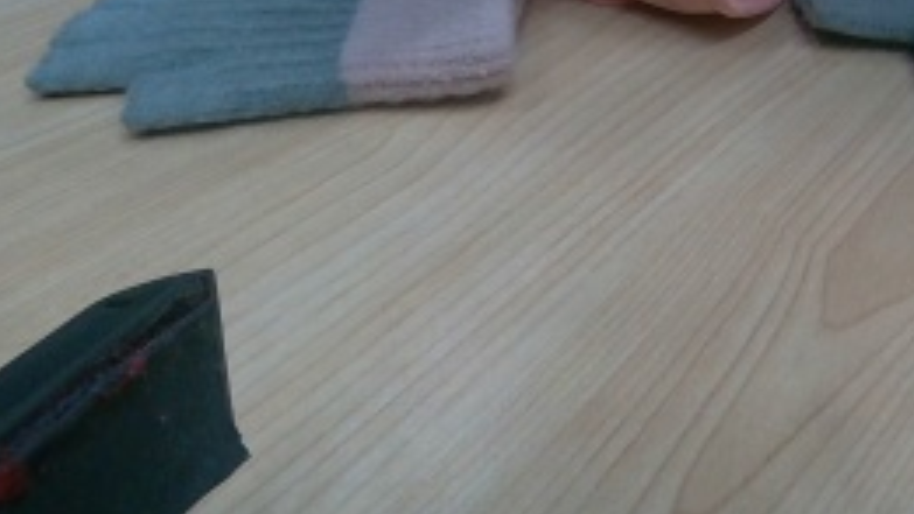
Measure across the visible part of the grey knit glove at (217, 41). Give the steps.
Actual size ≈ 15.5 cm
Endpoints: (44, 62), (521, 6)
Apparent size = sqrt((521 - 44)^2 + (62 - 6)^2) = 480 px
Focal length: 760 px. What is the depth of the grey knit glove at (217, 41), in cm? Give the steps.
Distance from the camera = focal length * actual size / apparent size = 760 * 15.5 / 480 = 24.5 cm
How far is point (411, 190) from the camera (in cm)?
20.3
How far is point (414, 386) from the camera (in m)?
0.156
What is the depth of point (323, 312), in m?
0.171
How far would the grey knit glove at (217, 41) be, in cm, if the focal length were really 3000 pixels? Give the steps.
Distance from the camera = focal length * actual size / apparent size = 3000 * 15.5 / 480 = 96.9 cm
